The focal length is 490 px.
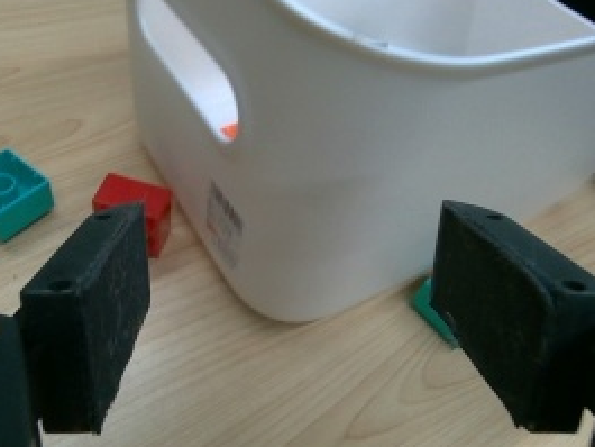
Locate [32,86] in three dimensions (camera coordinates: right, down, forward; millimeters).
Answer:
(-166, -86, 286)

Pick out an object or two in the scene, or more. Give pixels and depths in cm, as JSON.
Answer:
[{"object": "red brick", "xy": [126, 189], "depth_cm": 21.4}]

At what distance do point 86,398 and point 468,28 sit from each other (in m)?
0.367

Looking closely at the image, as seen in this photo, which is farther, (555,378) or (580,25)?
(580,25)

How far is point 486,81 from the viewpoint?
0.405 ft

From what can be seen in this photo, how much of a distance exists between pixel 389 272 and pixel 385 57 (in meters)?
0.131

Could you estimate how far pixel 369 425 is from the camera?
209 mm

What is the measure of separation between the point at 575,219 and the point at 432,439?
189 millimetres

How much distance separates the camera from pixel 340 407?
8.28 inches

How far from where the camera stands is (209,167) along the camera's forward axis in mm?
184

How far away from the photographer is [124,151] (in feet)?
0.886

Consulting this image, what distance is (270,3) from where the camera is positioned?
0.116 meters

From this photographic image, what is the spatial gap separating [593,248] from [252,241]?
23.5 cm

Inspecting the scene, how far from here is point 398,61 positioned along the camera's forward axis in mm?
109

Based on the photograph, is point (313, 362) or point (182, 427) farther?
point (313, 362)

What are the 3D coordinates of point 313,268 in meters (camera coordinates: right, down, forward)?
(0.005, 0.017, 0.184)

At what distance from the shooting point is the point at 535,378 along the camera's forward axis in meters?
0.068

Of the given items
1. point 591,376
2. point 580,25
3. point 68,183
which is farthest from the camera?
point 580,25
